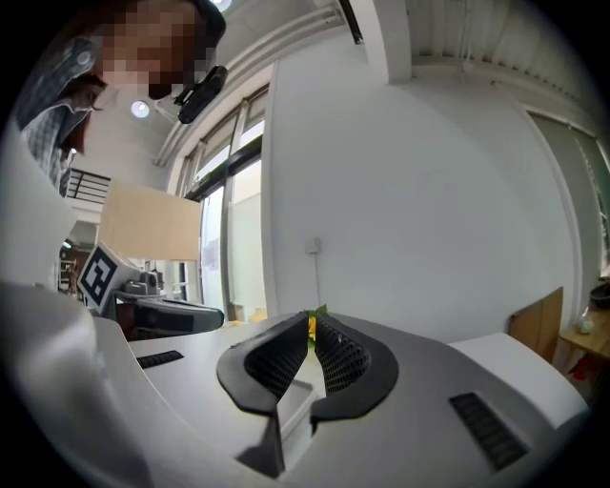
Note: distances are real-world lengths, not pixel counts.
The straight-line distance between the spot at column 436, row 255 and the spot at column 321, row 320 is 2.3 feet.
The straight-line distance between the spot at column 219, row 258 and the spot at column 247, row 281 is 1.9 feet.
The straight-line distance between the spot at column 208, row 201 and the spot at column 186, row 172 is 7.1 feet.
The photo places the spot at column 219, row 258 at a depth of 5.4 feet.
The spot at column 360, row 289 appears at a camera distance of 2.2 feet.
